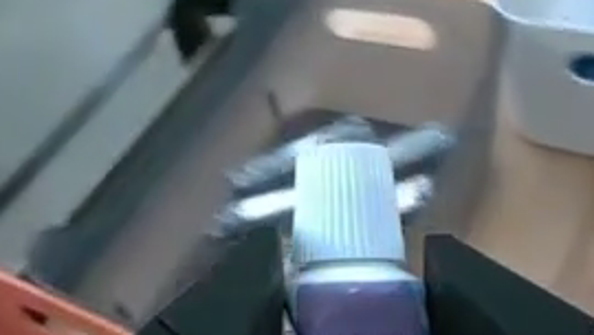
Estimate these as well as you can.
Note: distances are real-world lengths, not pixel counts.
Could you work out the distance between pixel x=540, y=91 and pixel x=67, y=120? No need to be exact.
roughly 165 cm

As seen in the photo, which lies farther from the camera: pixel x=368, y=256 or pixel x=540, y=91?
Pixel x=540, y=91 is deeper.

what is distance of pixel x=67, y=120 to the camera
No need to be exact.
About 182 cm from the camera.

